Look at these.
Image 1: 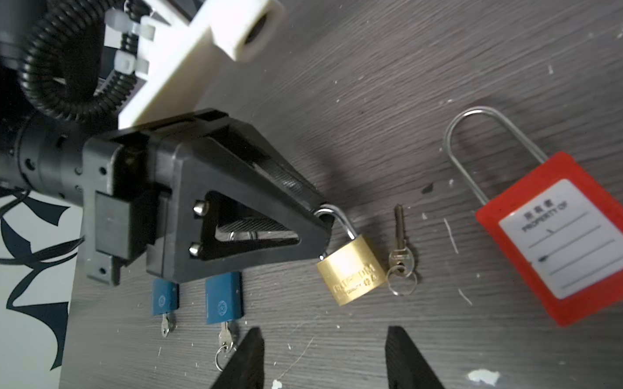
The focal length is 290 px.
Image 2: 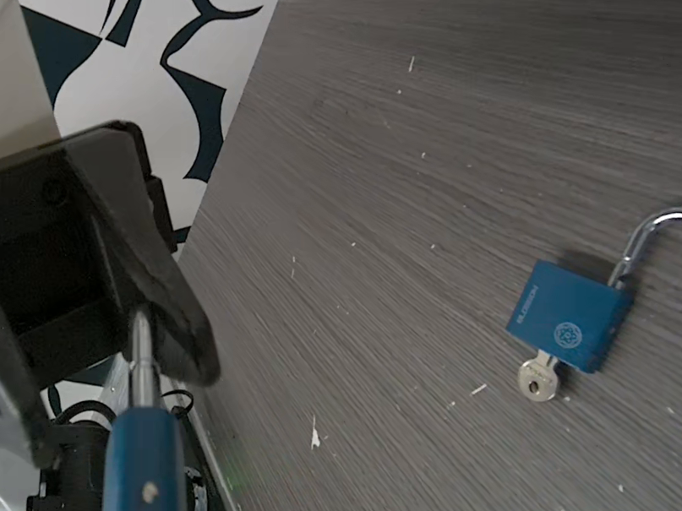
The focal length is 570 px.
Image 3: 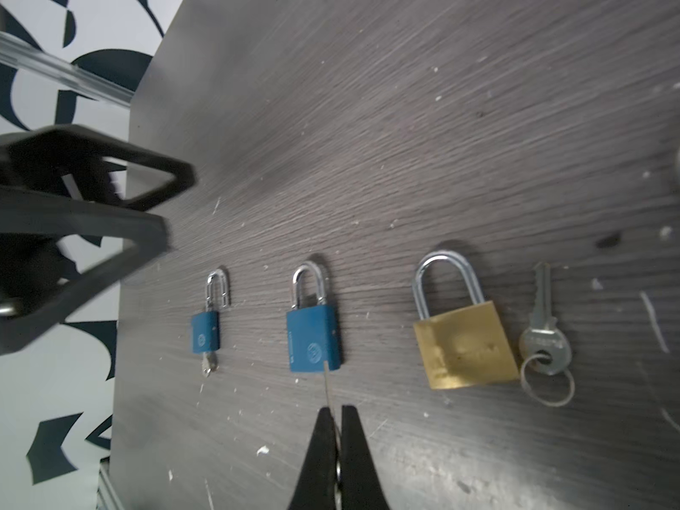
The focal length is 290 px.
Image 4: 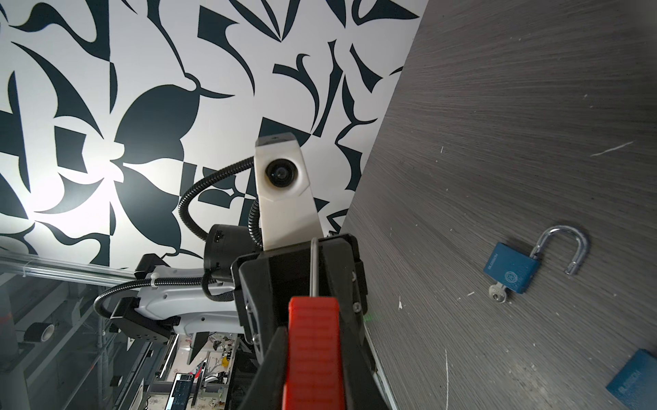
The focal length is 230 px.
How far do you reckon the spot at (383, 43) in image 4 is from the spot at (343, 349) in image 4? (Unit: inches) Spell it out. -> twenty-seven inches
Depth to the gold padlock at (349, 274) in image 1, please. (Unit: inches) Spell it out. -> six inches
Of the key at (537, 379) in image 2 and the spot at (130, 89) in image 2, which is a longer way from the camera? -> the spot at (130, 89) in image 2
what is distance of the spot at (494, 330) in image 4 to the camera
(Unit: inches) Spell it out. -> ten inches
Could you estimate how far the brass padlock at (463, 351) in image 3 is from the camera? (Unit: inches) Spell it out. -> four inches
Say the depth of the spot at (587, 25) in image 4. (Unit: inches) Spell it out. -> nine inches
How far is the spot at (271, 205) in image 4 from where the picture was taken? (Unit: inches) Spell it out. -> six inches
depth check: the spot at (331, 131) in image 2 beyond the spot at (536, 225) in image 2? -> yes
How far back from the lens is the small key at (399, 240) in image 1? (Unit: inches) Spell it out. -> six inches
